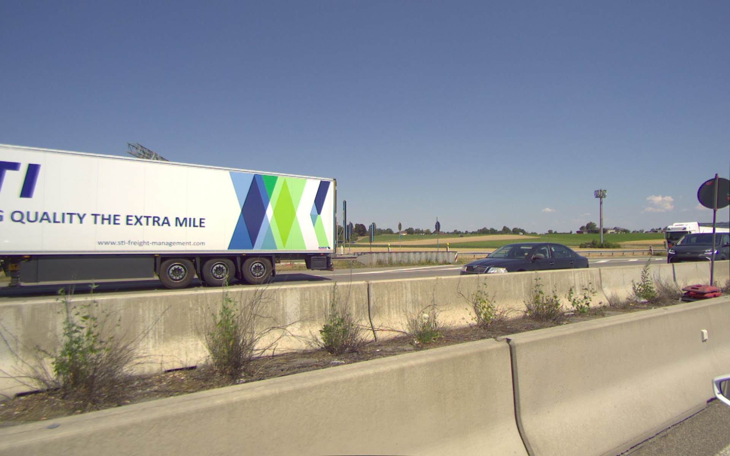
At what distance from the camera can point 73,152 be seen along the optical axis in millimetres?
11043

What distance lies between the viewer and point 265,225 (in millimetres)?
13699

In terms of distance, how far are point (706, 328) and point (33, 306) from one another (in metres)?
11.9

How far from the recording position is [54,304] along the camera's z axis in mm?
8574

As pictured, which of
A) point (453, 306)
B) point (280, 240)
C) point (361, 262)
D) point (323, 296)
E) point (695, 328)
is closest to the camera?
point (695, 328)

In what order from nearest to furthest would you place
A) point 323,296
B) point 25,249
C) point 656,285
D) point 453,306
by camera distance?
point 323,296, point 453,306, point 656,285, point 25,249

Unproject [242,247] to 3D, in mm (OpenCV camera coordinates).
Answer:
(-4438, 566, 13255)

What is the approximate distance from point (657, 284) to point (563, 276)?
145 inches

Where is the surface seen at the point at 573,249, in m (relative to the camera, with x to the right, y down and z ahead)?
(6.49, 0.56, 11.81)

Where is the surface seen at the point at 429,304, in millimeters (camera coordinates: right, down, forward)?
(955, 1099, 5841)

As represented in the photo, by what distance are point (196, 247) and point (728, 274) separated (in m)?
17.4

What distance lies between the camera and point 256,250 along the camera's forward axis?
13.5 metres

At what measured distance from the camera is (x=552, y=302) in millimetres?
6496

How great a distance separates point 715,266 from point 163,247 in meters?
17.6

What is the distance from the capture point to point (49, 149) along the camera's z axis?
34.9 feet

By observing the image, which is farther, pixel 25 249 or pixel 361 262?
pixel 361 262

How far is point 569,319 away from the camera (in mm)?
6485

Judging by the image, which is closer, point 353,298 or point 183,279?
point 353,298

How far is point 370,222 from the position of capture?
118ft

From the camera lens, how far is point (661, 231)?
153ft

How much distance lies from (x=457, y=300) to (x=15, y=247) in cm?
1134

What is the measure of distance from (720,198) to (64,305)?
15.7 m

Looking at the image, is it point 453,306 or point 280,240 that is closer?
point 453,306
